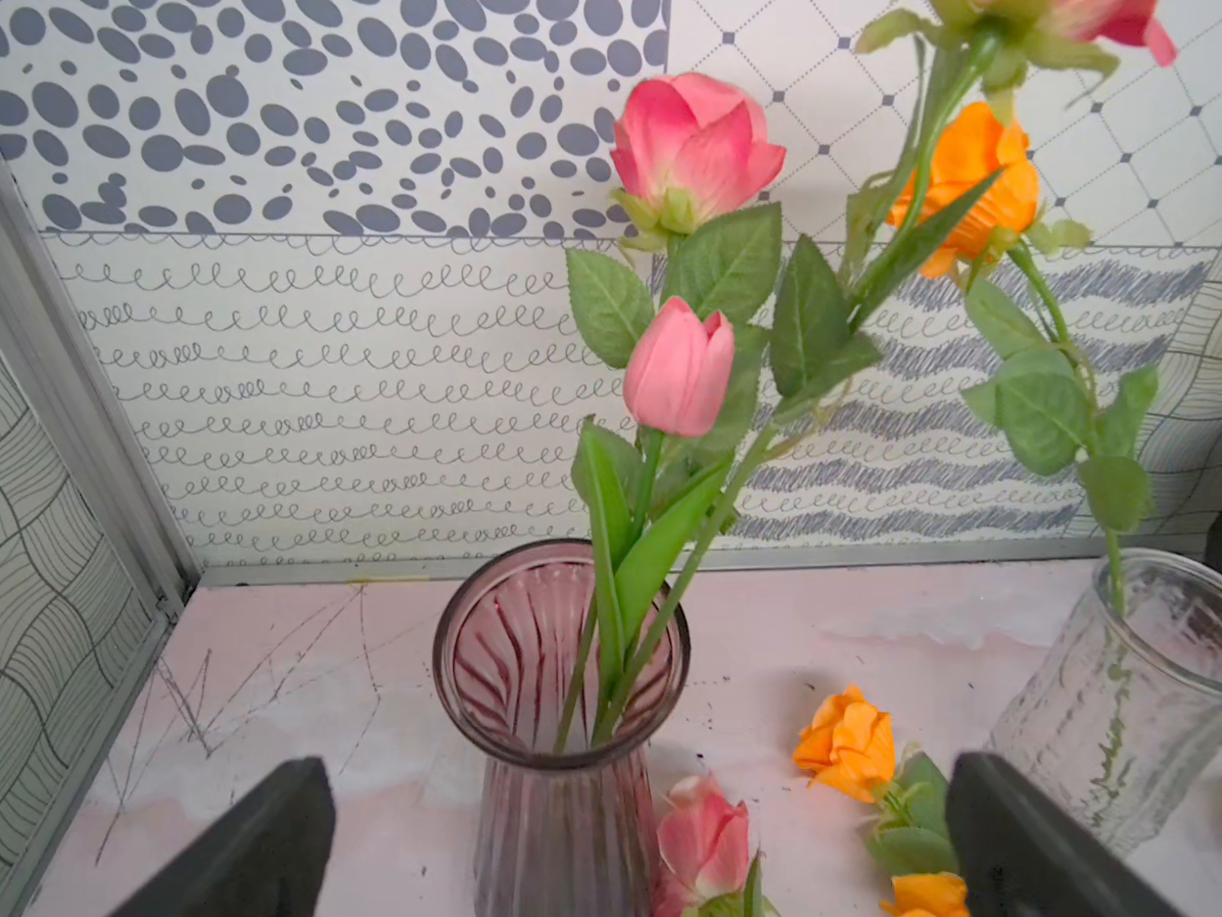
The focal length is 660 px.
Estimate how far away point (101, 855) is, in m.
0.376
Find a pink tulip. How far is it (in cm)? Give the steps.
Pixel: (686, 353)
Endpoints: (633, 352), (727, 383)
Size in pixels = sqrt((727 - 633)^2 + (383 - 352)^2) = 99 px
True size: about 3.4 cm
Distance = focal length * true size / size in pixels = 660 * 3.4 / 99 = 22.7 cm
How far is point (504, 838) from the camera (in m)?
0.287
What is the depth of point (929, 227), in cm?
19.6
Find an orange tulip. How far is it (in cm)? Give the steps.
Pixel: (843, 752)
Endpoints: (822, 783), (880, 712)
Size in pixels = sqrt((880 - 822)^2 + (783 - 712)^2) = 92 px
True size: about 5.5 cm
Distance = focal length * true size / size in pixels = 660 * 5.5 / 92 = 39.5 cm
